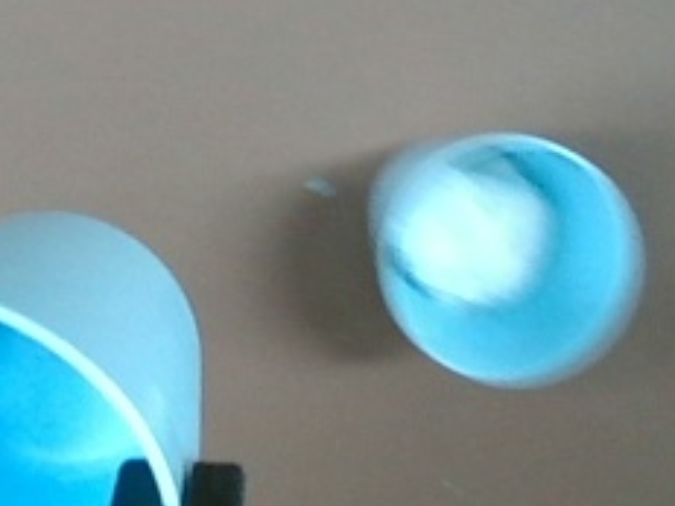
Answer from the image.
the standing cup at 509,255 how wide roughly 8.8 cm
